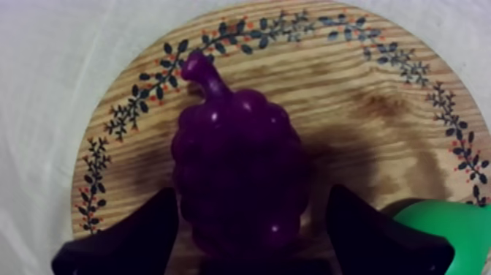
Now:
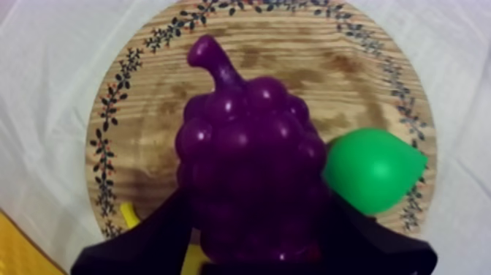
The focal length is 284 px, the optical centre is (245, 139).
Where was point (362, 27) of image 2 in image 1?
[397, 46]
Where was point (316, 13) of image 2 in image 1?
[330, 38]
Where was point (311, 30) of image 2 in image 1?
[329, 65]
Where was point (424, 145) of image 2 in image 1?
[486, 188]
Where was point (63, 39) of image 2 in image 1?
[20, 130]
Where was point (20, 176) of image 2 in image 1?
out of view
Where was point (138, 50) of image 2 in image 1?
[101, 141]
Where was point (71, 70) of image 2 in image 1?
[38, 169]
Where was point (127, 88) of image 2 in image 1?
[103, 192]
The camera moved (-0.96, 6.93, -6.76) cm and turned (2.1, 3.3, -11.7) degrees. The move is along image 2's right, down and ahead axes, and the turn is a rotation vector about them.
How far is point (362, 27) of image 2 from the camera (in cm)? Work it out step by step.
In image 1: (397, 46)
Lens distortion: too large to triangulate
Estimated depth ≈ 23.0 cm
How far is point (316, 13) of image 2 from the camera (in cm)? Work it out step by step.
In image 1: (330, 38)
Lens distortion: too large to triangulate
Estimated depth ≈ 23.4 cm
